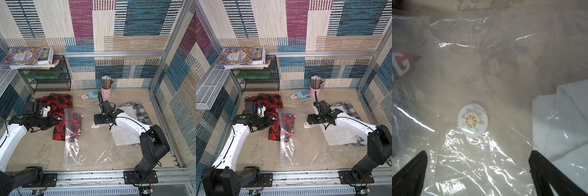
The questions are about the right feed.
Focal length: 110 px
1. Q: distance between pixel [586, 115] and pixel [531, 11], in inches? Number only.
6.7
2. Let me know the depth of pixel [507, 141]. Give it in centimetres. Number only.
19.0
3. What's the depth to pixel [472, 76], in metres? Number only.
0.201
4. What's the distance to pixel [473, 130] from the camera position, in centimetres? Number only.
19.7
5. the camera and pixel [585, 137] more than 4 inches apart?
Yes.
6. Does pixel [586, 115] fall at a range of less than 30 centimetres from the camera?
Yes.
